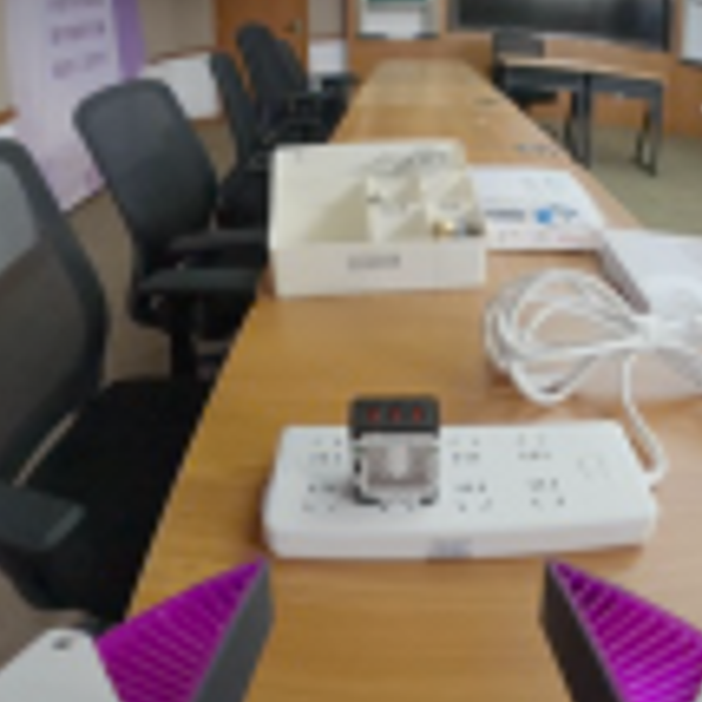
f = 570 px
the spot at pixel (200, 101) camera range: 510cm
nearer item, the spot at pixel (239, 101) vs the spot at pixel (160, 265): the spot at pixel (160, 265)
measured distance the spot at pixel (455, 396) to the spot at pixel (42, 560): 54cm
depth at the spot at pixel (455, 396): 42cm
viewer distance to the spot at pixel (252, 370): 47cm
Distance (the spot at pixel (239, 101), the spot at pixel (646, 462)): 182cm
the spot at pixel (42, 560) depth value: 60cm
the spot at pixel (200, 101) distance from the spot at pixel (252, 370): 542cm
